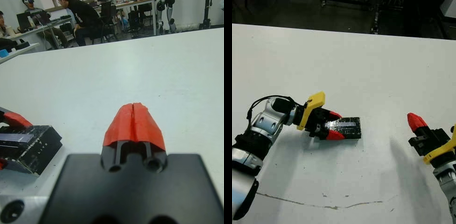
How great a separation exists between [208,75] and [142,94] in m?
0.131

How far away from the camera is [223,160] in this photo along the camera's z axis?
4.93 inches

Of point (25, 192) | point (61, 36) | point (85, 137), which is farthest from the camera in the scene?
point (61, 36)

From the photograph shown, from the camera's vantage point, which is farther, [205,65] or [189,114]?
[205,65]

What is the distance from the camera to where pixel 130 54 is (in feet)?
1.530

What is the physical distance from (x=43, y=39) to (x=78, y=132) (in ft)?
11.044

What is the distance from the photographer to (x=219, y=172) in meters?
0.118

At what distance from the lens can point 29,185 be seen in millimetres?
169

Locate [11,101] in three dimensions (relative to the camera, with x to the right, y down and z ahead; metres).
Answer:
(-0.238, -0.024, 0.384)

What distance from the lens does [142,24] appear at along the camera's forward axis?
9.783 ft

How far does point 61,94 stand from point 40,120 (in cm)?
9.0

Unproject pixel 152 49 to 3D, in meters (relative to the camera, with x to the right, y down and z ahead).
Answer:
(0.130, -0.199, 0.456)

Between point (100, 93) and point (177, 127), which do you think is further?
point (100, 93)

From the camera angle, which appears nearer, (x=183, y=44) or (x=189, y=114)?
(x=189, y=114)

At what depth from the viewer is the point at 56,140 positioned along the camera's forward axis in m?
0.197

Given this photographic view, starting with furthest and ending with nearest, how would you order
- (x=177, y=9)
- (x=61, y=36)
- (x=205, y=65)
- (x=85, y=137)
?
(x=61, y=36), (x=177, y=9), (x=205, y=65), (x=85, y=137)

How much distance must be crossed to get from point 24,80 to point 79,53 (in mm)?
237

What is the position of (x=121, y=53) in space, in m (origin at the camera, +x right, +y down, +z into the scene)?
(0.035, -0.197, 0.497)

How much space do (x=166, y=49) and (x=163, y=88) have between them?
23.3 cm

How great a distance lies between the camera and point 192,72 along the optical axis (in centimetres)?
27.7

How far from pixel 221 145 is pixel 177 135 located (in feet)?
0.153

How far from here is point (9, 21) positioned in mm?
3072

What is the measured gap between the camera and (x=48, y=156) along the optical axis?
7.35 inches
